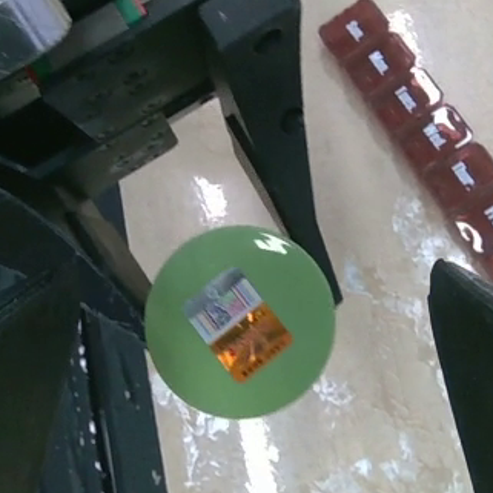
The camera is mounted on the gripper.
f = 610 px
**Question:** If the camera's far clipping plane were pulled steadily inward, which of the green lid near (240, 320) or the maroon compartment strip near (430, 140) would get clipped first?
A: the green lid
B: the maroon compartment strip
**Answer:** B

**Question:** From the viewpoint of someone looking back toward the camera, is the maroon compartment strip near (430, 140) right of the green lid near (240, 320)?
A: yes
B: no
**Answer:** B

**Question:** If a printer prints this photo starting from its top edge, which of the maroon compartment strip near (430, 140) or the green lid near (240, 320) gets printed first?
A: the green lid
B: the maroon compartment strip
**Answer:** B

**Question:** Suppose the green lid near (240, 320) is pushed on its left side, camera view. Does it slide toward the maroon compartment strip near (430, 140)?
A: no
B: yes
**Answer:** B

